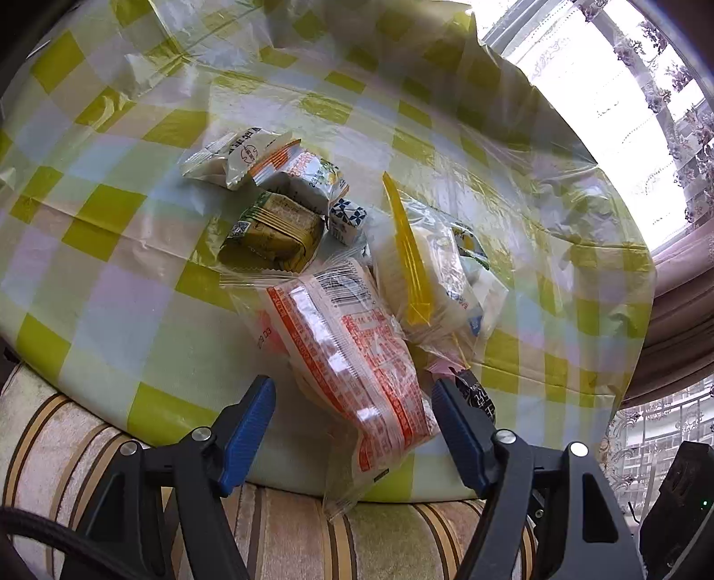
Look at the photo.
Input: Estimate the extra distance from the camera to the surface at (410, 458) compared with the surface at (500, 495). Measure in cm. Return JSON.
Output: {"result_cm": 11}
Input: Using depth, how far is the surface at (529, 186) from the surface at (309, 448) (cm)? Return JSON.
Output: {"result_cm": 50}
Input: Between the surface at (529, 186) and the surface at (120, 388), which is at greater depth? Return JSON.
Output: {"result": "surface at (529, 186)"}
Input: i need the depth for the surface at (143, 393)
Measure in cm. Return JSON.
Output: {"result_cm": 11}
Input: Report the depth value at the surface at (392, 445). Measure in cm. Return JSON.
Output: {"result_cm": 10}
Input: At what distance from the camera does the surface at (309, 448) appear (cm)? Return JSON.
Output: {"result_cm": 13}
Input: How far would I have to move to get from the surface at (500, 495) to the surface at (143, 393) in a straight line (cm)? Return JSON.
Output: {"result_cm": 16}
